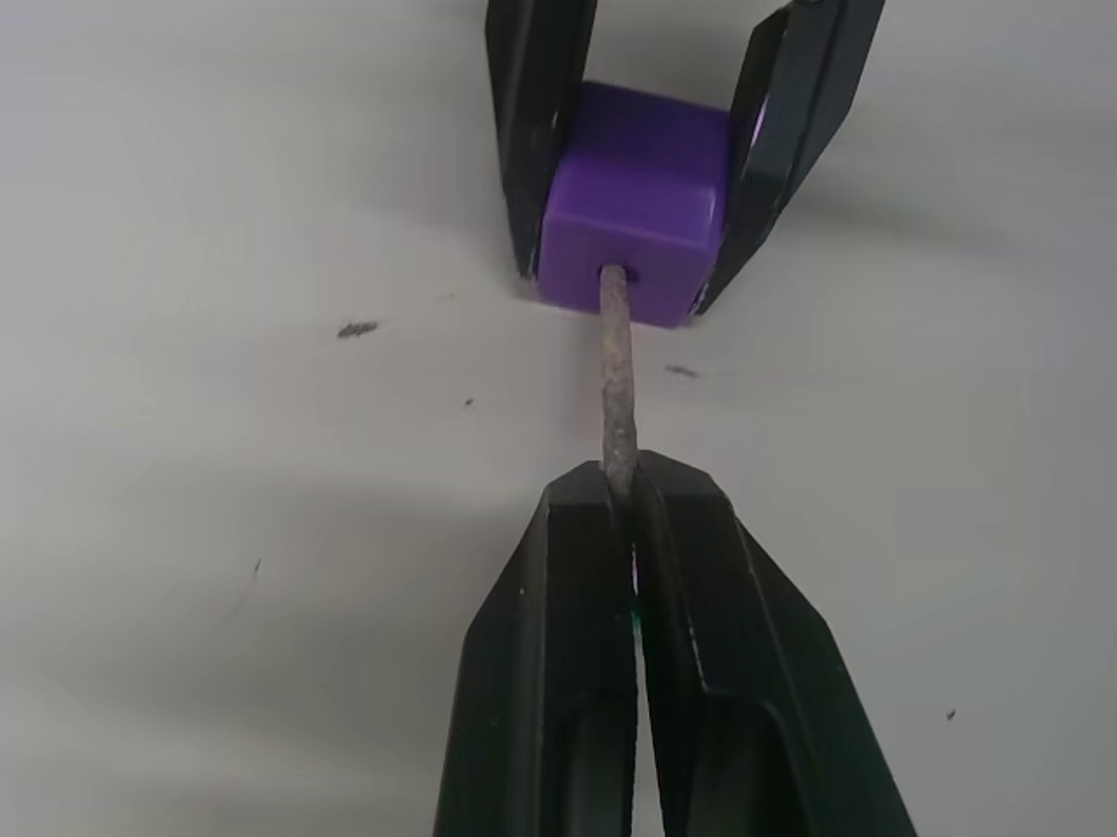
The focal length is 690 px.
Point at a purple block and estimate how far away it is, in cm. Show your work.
Pixel: (637, 190)
Endpoints: (552, 188), (721, 225)
Size in the image = sqrt((721 - 552)^2 + (225 - 188)^2) = 173 px
Physical size: about 2.8 cm
Depth = focal length * physical size / size in the image = 690 * 2.8 / 173 = 11.2 cm
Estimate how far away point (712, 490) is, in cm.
7.8
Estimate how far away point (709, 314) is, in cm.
13.5
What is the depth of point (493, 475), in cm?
12.0
